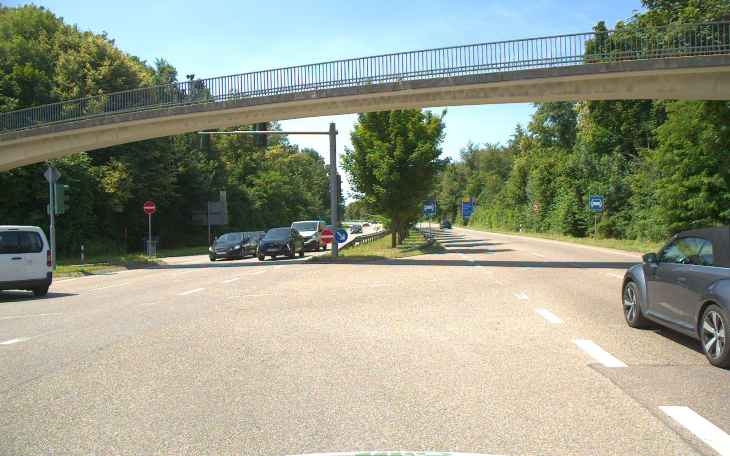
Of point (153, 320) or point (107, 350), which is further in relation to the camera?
point (153, 320)

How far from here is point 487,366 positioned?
6.76 meters

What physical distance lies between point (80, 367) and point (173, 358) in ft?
3.26

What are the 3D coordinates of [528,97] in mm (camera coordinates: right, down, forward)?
(5436, -4182, 21147)

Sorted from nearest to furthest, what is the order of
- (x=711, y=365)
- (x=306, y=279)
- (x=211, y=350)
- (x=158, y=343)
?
(x=711, y=365)
(x=211, y=350)
(x=158, y=343)
(x=306, y=279)

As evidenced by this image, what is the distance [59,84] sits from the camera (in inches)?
1735

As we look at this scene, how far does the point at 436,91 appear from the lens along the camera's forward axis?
22.2 meters

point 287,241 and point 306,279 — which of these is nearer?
point 306,279

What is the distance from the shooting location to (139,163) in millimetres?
46687

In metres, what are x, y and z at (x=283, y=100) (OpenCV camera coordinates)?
(-3.36, -4.54, 23.56)

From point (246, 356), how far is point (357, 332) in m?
2.01

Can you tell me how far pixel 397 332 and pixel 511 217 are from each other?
69.9m

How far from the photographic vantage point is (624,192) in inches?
1547

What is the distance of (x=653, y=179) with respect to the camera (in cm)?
3484

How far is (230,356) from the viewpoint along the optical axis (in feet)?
24.3

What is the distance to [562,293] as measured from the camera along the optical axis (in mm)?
13638

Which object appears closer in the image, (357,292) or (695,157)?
(357,292)

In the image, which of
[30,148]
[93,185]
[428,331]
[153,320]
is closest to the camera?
[428,331]

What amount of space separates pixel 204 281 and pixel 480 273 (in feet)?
27.9

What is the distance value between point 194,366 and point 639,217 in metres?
34.8

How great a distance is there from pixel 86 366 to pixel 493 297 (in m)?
8.13

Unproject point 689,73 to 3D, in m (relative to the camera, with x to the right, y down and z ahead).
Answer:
(10.05, -4.51, 19.34)

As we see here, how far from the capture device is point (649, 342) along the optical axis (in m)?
8.05
